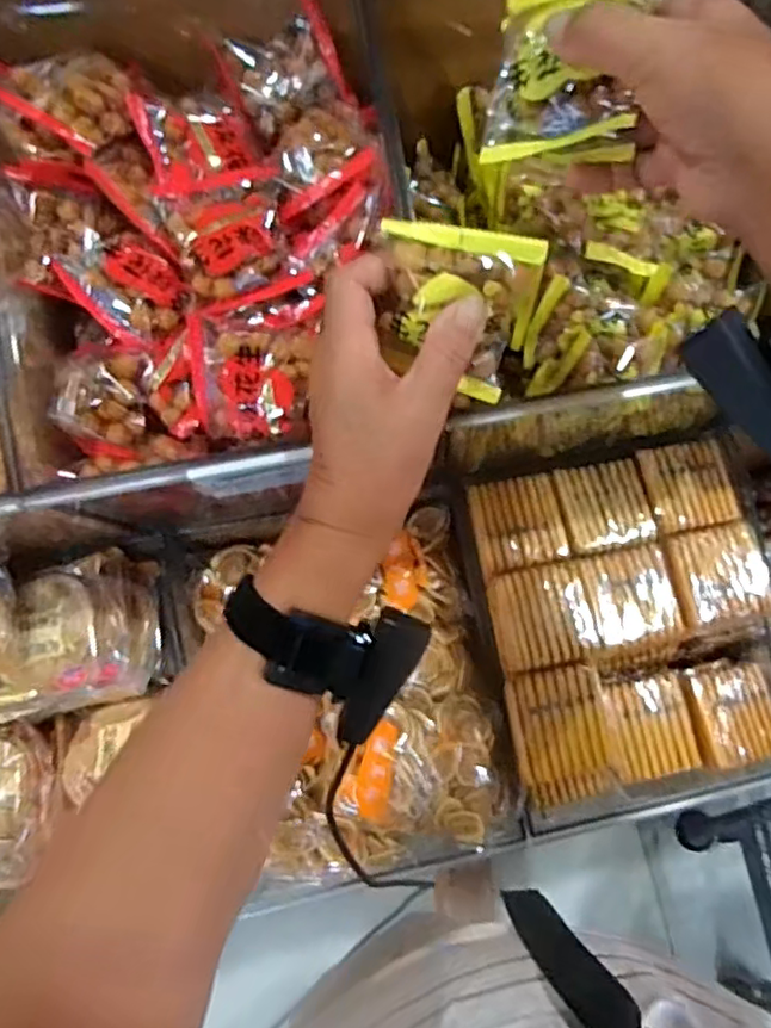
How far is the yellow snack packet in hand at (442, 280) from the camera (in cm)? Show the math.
Endpoints: (467, 227), (467, 399)
Real size ≈ 8.7 cm
Size in the image = 399 - 227 = 172 px
Focal length ≈ 710 px
Depth = focal length · real size / size in the image = 710 · 8.7 / 172 = 35.9 cm
